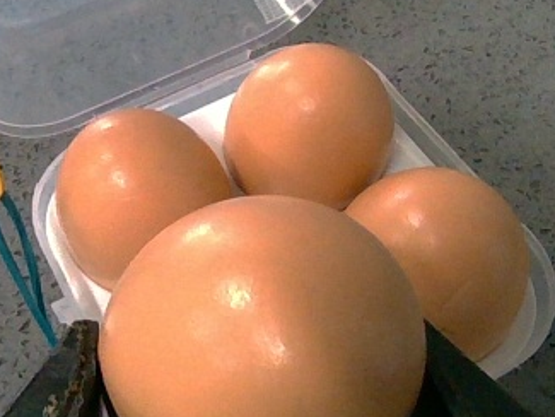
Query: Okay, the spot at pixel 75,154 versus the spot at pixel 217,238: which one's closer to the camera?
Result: The spot at pixel 217,238
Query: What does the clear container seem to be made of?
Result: Clear plastic
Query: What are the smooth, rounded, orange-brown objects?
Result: Brown eggs
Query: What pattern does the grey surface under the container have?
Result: It is speckled with small dark and light flecks.
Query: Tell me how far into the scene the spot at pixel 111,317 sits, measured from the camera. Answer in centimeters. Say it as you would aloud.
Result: Nine centimetres
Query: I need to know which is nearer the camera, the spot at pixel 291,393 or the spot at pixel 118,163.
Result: The spot at pixel 291,393
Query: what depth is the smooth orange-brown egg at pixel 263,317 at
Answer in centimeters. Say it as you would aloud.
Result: Eight centimetres
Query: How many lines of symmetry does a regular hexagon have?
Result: A regular hexagon has six lines of symmetry.
